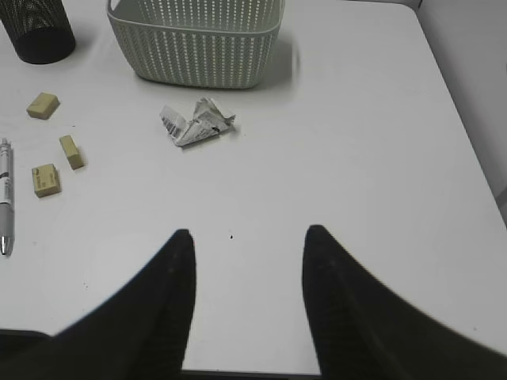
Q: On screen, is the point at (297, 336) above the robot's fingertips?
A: no
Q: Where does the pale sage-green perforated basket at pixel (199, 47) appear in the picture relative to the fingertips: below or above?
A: above
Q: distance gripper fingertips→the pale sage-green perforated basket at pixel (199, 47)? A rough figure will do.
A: ~370 mm
